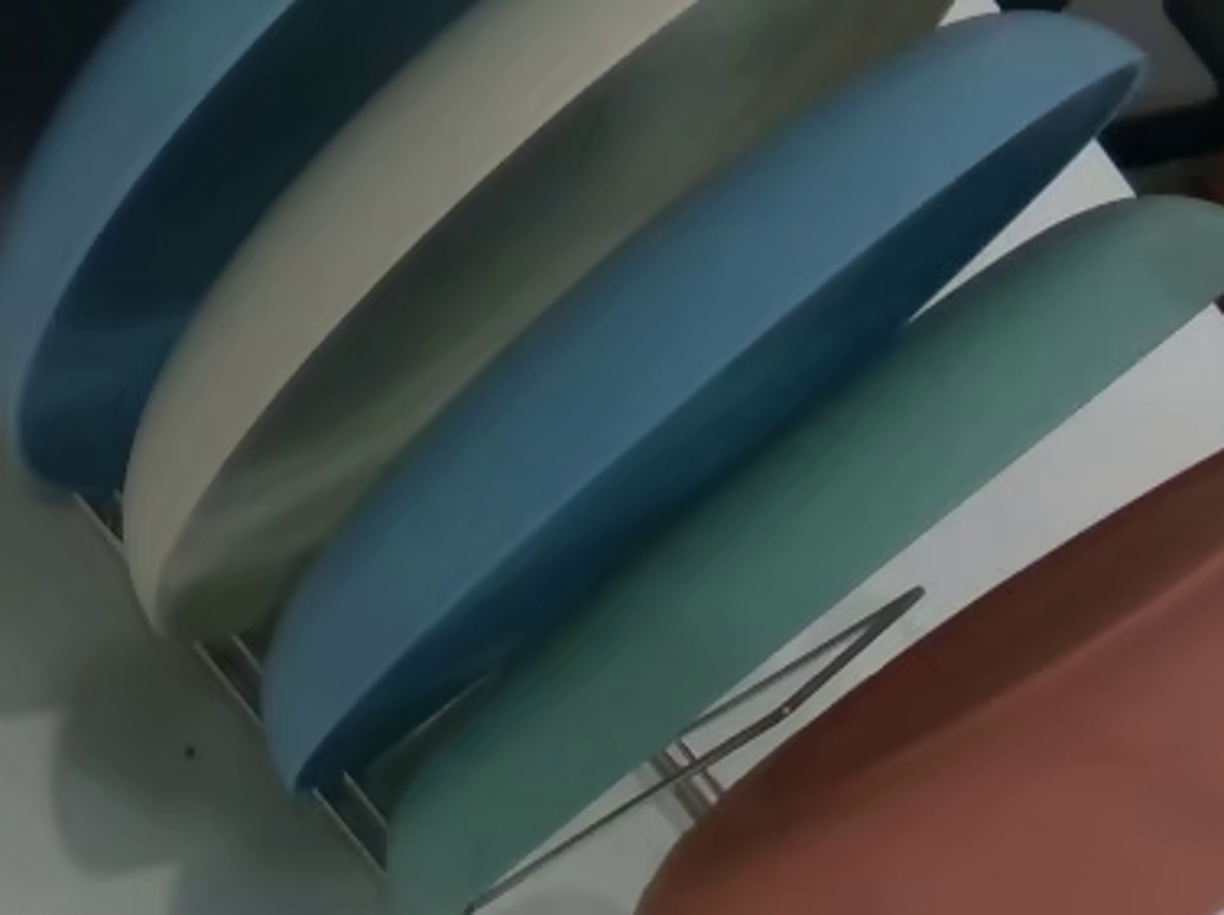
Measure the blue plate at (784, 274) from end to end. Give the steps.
Physical size ~ 16.3 cm
Opposite edges: (266, 705), (1084, 24)
Size in pixels = sqrt((1084 - 266)**2 + (705 - 24)**2) = 1064 px
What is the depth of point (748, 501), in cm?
29.0
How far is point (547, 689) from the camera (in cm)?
30.9
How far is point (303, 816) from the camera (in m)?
0.407
